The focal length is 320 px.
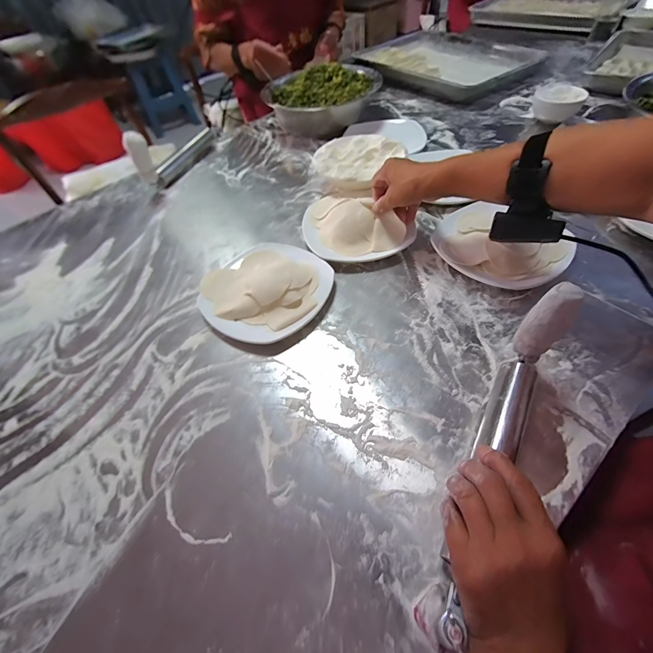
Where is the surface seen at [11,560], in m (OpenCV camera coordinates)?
(-0.295, 0.219, 0.296)

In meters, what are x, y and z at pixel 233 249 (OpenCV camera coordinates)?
(-0.160, -0.133, 0.546)

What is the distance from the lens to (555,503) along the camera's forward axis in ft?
0.957

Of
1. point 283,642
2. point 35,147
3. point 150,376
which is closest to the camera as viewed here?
point 283,642

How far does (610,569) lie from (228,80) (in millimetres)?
1463

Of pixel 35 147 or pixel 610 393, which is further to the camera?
pixel 35 147

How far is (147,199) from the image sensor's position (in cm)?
67.2

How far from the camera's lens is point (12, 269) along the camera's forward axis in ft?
1.870

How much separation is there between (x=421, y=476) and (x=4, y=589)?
0.393m

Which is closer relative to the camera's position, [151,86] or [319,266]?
[319,266]

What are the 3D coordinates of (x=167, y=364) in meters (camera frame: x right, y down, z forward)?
(-0.213, 0.051, 0.421)

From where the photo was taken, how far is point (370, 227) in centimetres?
50.1

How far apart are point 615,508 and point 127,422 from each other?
1.810 ft

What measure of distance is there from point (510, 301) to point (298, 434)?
33.2 cm

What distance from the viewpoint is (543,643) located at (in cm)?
21.3

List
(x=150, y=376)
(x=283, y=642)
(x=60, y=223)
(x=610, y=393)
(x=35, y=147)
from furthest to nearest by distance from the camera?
(x=35, y=147)
(x=60, y=223)
(x=150, y=376)
(x=610, y=393)
(x=283, y=642)

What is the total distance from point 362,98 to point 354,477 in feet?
2.626

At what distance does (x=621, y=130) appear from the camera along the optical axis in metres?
0.278

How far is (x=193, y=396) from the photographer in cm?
39.1

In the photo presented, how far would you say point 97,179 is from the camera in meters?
0.982

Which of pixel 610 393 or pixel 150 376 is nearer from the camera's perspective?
pixel 610 393

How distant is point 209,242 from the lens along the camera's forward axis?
571 millimetres

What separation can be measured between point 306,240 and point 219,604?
1.514 ft
